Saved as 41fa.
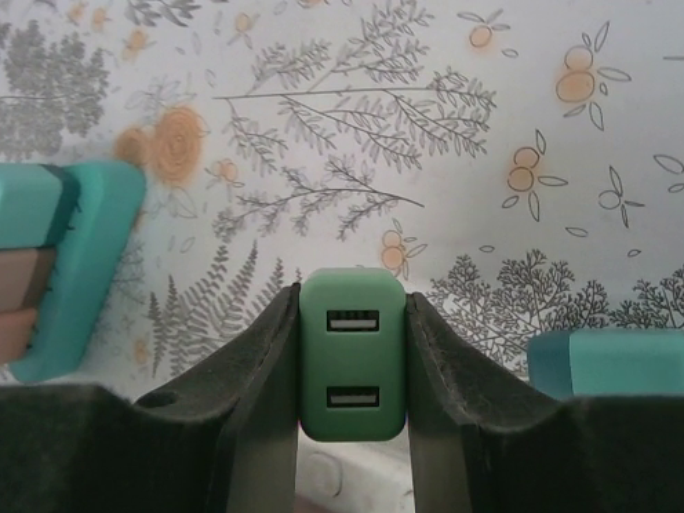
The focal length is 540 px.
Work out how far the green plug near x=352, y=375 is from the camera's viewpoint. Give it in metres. 0.121m
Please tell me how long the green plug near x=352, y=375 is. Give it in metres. 0.038m
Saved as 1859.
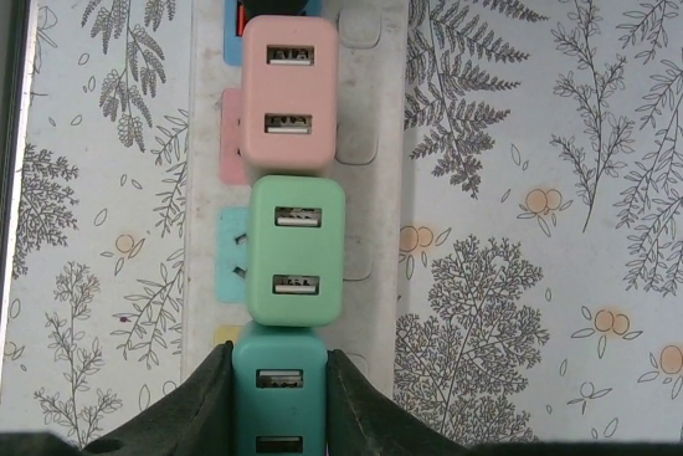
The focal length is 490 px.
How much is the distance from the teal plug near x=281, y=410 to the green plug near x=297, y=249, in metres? 0.043m
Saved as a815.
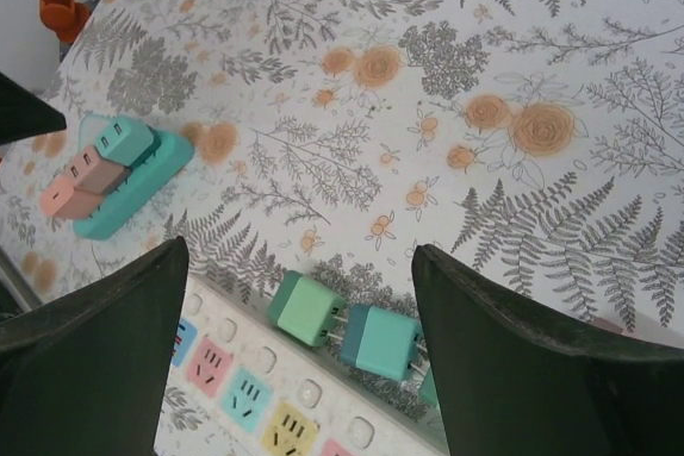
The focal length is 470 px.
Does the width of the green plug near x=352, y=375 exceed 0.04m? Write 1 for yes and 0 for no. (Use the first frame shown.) 0
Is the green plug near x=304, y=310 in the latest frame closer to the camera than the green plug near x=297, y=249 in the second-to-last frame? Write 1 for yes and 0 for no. 0
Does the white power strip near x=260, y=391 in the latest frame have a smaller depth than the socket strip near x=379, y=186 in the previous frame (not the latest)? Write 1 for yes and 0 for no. 0
